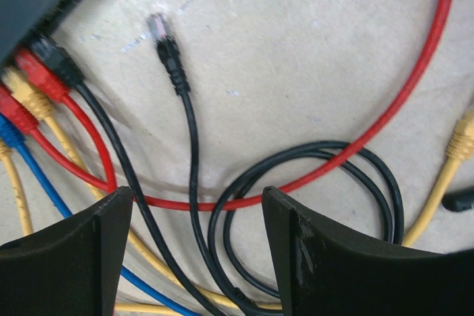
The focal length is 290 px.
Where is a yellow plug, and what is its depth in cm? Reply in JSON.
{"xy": [27, 95], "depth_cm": 17.0}
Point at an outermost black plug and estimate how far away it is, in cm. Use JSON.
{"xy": [52, 54], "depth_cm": 16.1}
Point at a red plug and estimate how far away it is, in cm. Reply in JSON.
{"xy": [11, 108], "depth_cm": 17.4}
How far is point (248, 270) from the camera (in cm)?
22.0
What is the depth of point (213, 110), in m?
0.18
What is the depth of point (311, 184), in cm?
19.2
